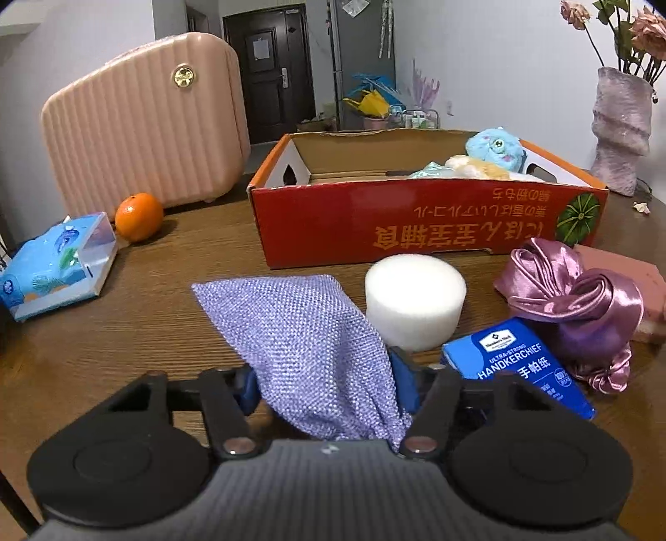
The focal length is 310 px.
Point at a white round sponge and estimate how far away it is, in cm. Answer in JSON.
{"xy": [414, 300], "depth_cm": 16.1}
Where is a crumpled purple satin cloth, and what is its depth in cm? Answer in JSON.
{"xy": [575, 300], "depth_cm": 10.8}
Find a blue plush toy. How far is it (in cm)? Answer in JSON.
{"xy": [495, 148], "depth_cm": 34.3}
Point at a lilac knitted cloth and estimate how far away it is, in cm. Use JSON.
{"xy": [291, 325], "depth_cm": 13.0}
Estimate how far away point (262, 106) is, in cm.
397.6
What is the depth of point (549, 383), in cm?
11.3
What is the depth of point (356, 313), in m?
0.142
